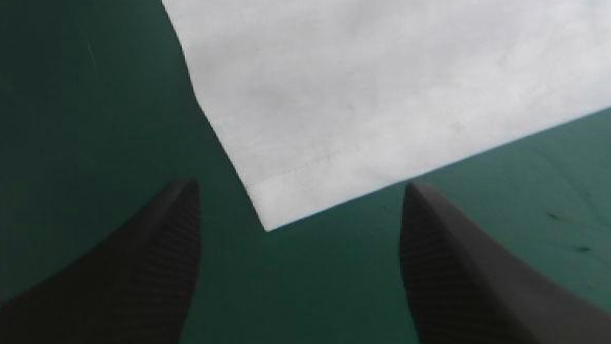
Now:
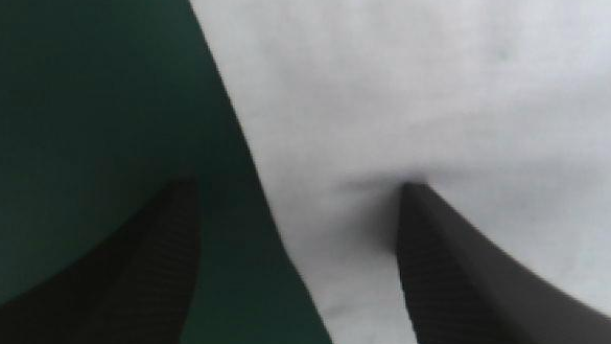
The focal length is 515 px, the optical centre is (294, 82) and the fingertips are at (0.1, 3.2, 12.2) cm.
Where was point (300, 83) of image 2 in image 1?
out of view
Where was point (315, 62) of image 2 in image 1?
out of view
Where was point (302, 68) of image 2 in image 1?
out of view
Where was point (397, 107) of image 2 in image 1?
[266, 8]
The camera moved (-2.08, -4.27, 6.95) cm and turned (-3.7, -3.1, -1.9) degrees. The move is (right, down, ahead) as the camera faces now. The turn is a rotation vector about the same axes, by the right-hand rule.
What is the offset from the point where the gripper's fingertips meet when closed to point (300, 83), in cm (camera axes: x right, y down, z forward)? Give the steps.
Match in image 1: out of view, so can't triangulate
Depth by eye ~ 10.8 cm
Right of the camera = (x - centre x) * depth / focal length = (300 - 294) * 10.8 / 515 = 0.1 cm
Down from the camera = (y - centre y) * depth / focal length = (83 - 82) * 10.8 / 515 = 0.0 cm
Offset = (right, down, depth) - fingertips = (0.1, 0.0, 10.8) - (0.1, 3.2, 12.2) = (0.0, -3.2, -1.4) cm
Would the fingertips close on that exact spot? no
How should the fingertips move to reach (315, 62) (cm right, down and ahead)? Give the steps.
Match in image 1: out of view, so can't triangulate
Depth by eye ~ 10.6 cm
Right of the camera = (x - centre x) * depth / focal length = (315 - 294) * 10.6 / 515 = 0.4 cm
Down from the camera = (y - centre y) * depth / focal length = (62 - 82) * 10.6 / 515 = -0.4 cm
Offset = (right, down, depth) - fingertips = (0.4, -0.4, 10.6) - (0.1, 3.2, 12.2) = (0.3, -3.6, -1.6) cm
Would the fingertips close on that exact spot? no
